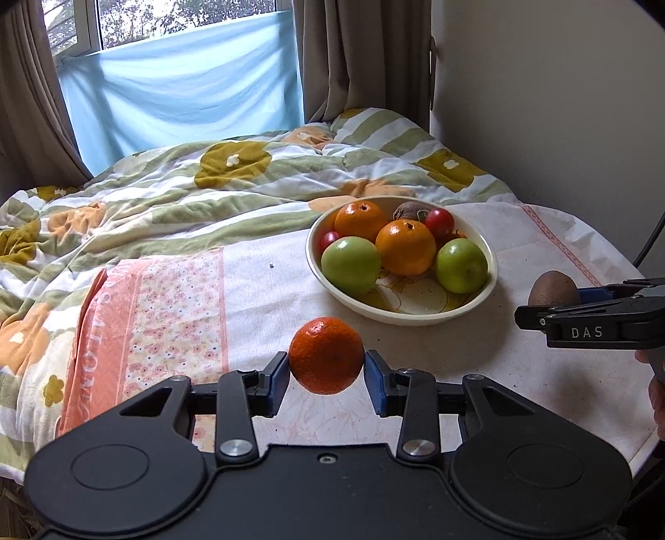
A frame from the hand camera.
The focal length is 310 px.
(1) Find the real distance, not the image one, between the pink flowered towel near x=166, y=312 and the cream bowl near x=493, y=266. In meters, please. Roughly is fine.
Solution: Roughly 0.34 meters in a straight line.
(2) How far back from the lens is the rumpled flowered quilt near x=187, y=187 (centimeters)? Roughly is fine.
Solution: The rumpled flowered quilt near x=187, y=187 sits about 84 centimeters away.
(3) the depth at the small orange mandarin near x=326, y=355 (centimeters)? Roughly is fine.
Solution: Close to 13 centimeters.
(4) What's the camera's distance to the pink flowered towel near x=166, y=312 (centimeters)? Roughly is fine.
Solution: Estimated at 29 centimeters.
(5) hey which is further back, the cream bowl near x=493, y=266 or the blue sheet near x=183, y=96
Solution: The blue sheet, I'd say.
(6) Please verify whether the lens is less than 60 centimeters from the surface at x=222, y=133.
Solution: no
